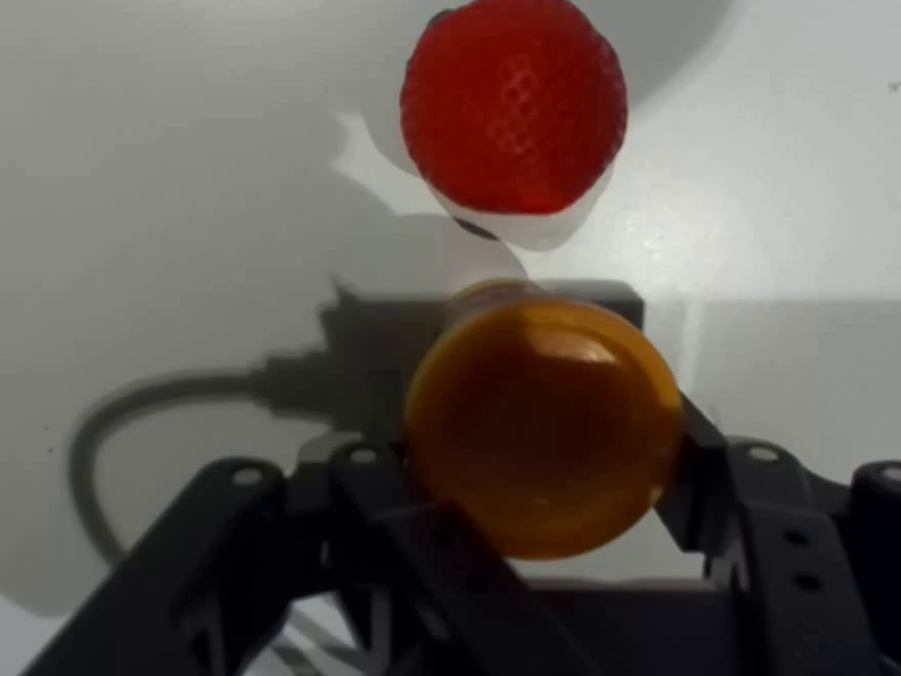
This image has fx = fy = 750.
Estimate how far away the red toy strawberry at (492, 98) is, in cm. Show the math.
Real size ≈ 4.4 cm
Opposite edges: (409, 59), (615, 157)
Apparent size = sqrt((615 - 409)^2 + (157 - 59)^2) = 228 px
Depth = focal length * real size / apparent size = 750 * 4.4 / 228 = 14.5 cm
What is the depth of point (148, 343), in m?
0.19
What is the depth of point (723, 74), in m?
0.17
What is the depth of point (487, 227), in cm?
18.4
